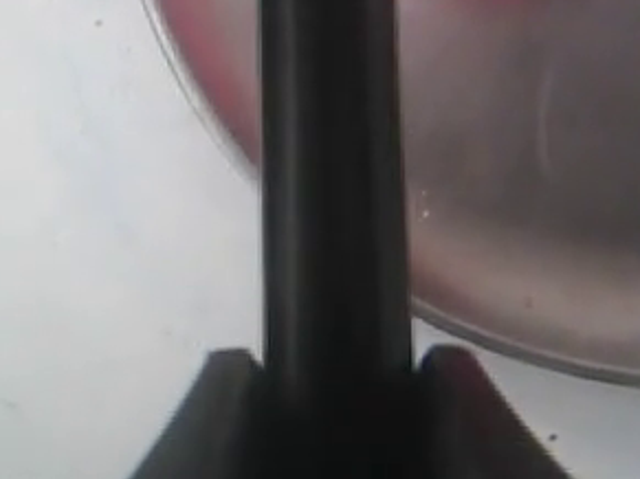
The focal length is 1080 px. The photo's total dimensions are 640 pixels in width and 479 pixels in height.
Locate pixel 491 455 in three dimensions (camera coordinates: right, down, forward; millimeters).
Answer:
(15, 18, 94)

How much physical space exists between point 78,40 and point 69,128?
22 millimetres

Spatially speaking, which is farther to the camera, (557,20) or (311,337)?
(557,20)

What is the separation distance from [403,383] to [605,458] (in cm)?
14.4

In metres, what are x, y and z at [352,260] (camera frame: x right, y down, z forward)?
(0.003, 0.002, 0.108)

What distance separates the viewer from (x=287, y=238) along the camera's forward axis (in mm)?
110

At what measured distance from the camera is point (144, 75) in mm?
267

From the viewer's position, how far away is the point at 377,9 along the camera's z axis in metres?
0.113

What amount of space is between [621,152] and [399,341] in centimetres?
14.1

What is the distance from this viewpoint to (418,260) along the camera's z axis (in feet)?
0.791

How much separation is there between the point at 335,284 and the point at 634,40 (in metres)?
0.152

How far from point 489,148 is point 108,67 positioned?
0.319 feet

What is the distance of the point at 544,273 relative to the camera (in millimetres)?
236

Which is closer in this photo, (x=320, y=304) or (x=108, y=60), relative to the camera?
(x=320, y=304)

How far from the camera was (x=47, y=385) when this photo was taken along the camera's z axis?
0.888 ft

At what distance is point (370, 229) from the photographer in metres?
0.109

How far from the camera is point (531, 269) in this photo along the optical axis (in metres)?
0.237

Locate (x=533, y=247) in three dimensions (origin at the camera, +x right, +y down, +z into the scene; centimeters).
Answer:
(4.7, 0.2, 23.8)

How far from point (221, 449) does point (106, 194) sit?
0.180 meters

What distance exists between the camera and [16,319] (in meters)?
0.273

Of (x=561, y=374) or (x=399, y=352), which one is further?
(x=561, y=374)
